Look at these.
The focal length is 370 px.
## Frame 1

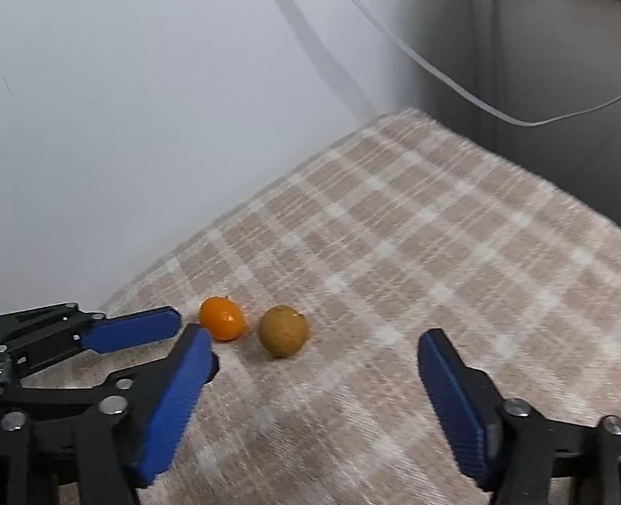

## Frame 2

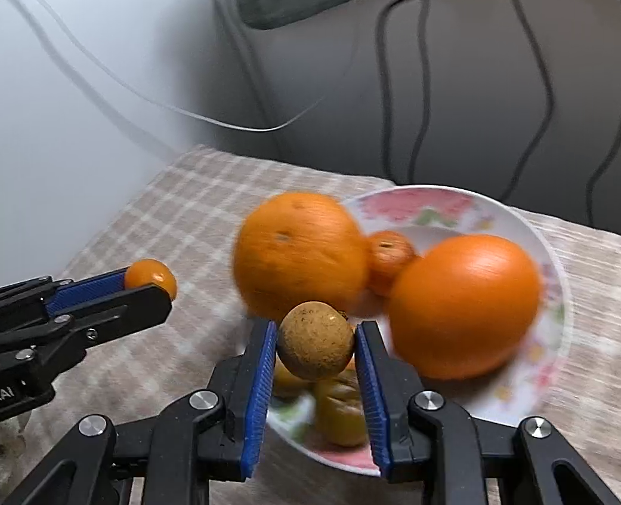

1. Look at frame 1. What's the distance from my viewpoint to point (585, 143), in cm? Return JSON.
{"result_cm": 29.0}
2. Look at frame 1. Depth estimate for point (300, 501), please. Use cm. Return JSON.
{"result_cm": 14.3}
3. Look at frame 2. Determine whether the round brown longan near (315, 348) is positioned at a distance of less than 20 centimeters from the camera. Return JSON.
{"result": true}
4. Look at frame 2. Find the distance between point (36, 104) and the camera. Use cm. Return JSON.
{"result_cm": 30.6}
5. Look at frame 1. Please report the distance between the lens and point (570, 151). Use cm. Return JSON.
{"result_cm": 31.3}
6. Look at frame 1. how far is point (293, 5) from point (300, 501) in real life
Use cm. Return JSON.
{"result_cm": 30.7}
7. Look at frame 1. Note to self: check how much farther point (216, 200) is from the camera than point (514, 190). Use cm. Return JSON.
{"result_cm": 6.0}
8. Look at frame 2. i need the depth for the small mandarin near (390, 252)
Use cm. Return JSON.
{"result_cm": 20.2}
